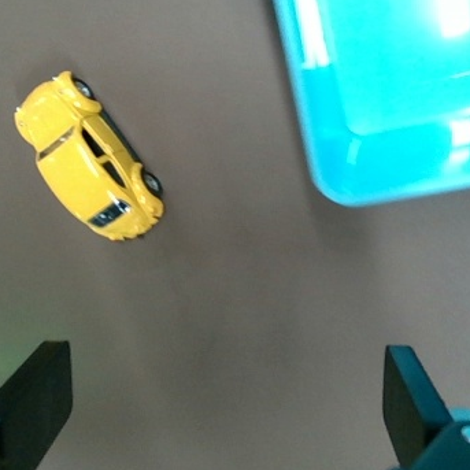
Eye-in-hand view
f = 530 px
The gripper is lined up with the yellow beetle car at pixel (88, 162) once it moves 3.4 inches left and 2.2 inches up.
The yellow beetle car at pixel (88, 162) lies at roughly 11.7 inches from the camera.
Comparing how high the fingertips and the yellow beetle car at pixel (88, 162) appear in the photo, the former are lower.
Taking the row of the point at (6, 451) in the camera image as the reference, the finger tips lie above it.
